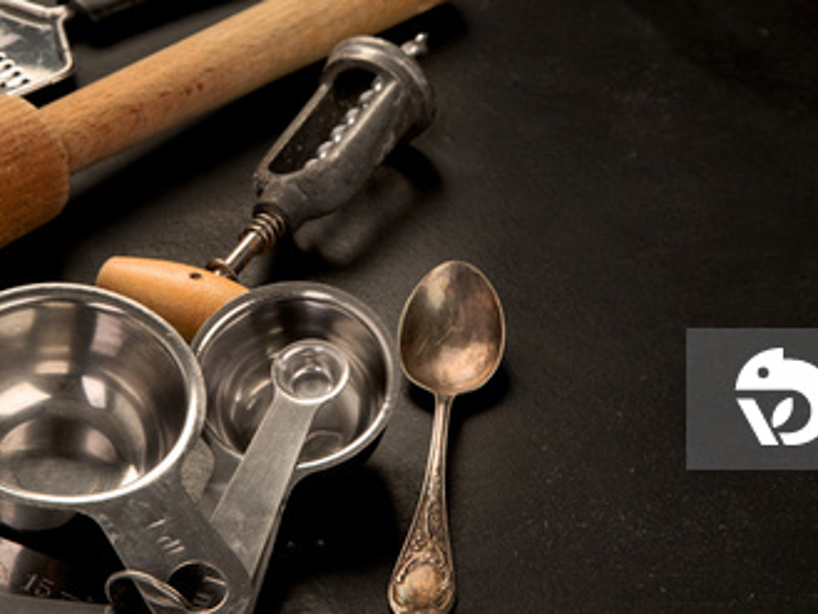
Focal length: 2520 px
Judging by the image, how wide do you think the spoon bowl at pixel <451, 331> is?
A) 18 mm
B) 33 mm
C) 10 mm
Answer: B
